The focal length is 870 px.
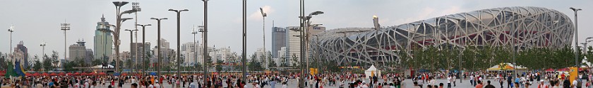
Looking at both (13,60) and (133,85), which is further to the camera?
(13,60)

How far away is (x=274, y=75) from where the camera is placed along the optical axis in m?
75.3

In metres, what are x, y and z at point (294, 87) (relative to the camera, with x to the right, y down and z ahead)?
(-0.16, 2.88, 57.75)

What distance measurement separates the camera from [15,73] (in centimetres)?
4938

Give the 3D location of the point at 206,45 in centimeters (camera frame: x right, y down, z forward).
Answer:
(-424, 5, 4109)

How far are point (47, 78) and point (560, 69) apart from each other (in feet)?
148

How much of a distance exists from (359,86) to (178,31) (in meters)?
18.2

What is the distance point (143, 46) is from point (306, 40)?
75.7 feet

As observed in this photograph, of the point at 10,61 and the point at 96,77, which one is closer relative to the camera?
the point at 10,61

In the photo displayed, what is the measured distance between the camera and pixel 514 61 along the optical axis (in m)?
64.5

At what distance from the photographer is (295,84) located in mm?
68375

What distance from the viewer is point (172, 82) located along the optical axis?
2008 inches

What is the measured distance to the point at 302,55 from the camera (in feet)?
148

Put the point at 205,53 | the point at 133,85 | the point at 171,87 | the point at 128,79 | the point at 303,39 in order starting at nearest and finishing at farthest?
1. the point at 133,85
2. the point at 205,53
3. the point at 303,39
4. the point at 171,87
5. the point at 128,79

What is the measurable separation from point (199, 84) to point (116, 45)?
17308mm

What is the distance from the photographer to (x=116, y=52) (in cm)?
6125

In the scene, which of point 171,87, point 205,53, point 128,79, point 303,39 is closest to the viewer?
point 205,53

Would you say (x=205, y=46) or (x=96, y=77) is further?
(x=96, y=77)

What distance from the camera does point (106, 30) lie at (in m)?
59.1

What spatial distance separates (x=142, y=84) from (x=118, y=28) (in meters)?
30.9

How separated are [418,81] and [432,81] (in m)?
1.49

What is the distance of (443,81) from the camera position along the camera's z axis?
6675 cm

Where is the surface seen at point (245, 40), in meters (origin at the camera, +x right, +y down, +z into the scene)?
(-2.28, -0.14, 38.84)
